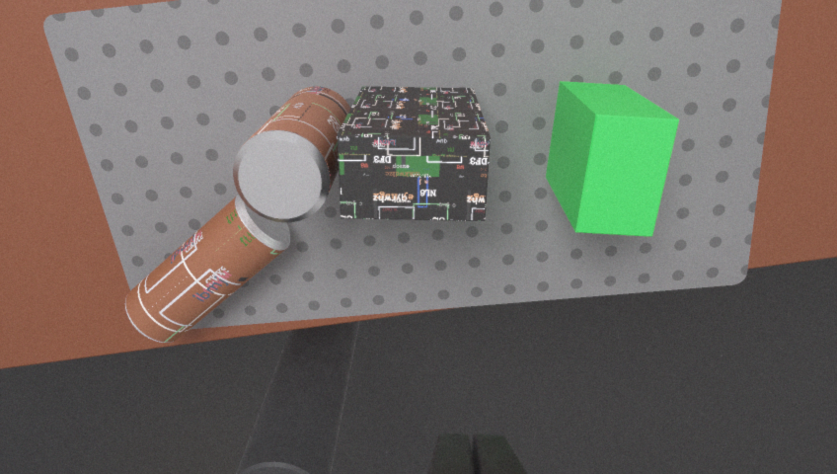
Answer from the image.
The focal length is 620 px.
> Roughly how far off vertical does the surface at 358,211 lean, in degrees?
90°
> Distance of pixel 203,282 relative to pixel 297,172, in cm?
16.7 centimeters
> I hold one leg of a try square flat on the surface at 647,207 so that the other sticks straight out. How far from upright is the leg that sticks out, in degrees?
0°
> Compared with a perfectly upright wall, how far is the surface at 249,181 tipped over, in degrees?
90°
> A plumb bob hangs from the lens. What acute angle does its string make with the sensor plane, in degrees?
66°
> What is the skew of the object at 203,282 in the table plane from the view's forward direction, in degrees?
48°
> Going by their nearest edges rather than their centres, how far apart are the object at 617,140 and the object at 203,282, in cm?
19.8 centimeters
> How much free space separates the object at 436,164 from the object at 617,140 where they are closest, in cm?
5.9 centimeters
